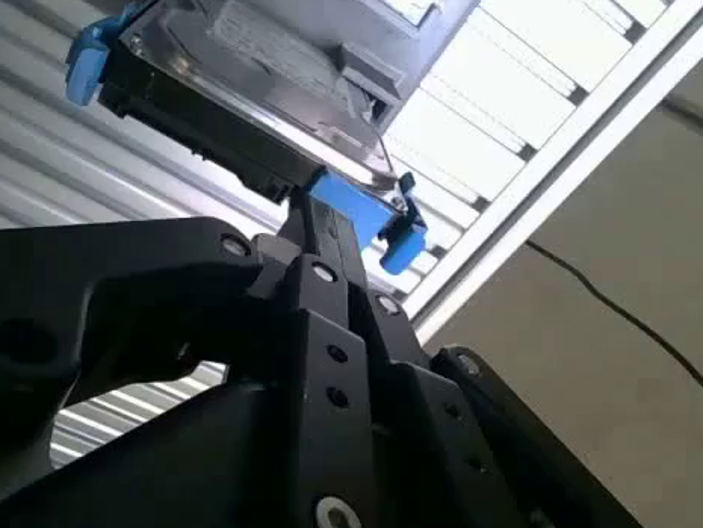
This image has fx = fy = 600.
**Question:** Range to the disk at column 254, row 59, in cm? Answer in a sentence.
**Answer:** The range from the camera to the disk at column 254, row 59 is 20.6 cm.

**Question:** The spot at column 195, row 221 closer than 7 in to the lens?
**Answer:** yes

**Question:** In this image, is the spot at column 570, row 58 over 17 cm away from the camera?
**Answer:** yes

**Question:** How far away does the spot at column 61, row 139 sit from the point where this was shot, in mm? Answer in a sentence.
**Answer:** From where the picture was taken, the spot at column 61, row 139 is about 318 mm away.

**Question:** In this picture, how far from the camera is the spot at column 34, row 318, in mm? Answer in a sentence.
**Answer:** The spot at column 34, row 318 lies at roughly 69 mm from the camera.

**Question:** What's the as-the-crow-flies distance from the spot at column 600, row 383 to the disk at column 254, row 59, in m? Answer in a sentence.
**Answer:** Taking depth into account, the spot at column 600, row 383 and the disk at column 254, row 59 are 0.713 m apart.

